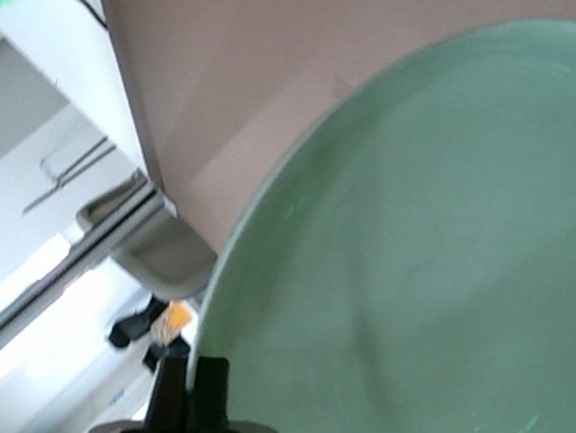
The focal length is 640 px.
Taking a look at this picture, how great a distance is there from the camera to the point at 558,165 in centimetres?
18.7

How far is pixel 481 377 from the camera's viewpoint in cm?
20.8

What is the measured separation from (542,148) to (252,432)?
110 mm

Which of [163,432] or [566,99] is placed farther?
[566,99]

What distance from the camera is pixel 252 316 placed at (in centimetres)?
16.4

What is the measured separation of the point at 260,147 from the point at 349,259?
1.323 ft

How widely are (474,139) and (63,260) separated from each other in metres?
0.99

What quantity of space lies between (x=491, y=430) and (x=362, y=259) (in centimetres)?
8.0

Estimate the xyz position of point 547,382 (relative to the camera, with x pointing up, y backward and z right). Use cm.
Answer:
(-5.2, -21.6, 8.2)

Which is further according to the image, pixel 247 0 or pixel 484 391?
pixel 247 0

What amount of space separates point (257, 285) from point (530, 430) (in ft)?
0.38

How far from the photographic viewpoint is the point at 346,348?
0.606 feet

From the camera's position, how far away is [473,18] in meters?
0.26

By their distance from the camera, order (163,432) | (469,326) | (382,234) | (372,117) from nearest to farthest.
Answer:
(163,432)
(372,117)
(382,234)
(469,326)

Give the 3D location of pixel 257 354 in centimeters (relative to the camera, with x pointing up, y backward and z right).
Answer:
(-3.5, -17.0, -0.8)

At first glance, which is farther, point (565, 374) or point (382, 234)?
point (565, 374)

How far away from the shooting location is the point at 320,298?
175mm

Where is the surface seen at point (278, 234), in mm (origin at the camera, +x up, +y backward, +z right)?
(-4, -159, -2)

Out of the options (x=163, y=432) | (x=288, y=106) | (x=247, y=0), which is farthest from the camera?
(x=288, y=106)

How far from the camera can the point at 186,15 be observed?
1.549 ft

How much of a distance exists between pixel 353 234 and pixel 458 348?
0.186ft

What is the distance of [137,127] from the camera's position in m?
0.89

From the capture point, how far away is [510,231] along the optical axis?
192 mm
